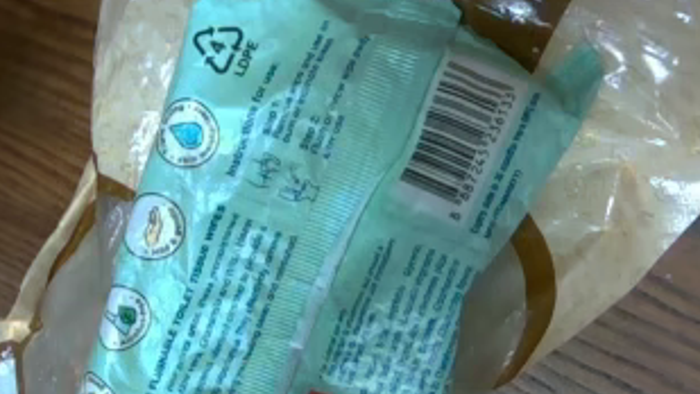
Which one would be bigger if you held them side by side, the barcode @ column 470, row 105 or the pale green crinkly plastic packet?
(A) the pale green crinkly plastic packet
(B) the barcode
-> A
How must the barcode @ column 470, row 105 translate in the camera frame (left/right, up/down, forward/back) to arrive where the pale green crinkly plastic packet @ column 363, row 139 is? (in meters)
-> Left: 0.02 m; down: 0.01 m; forward: 0.00 m.
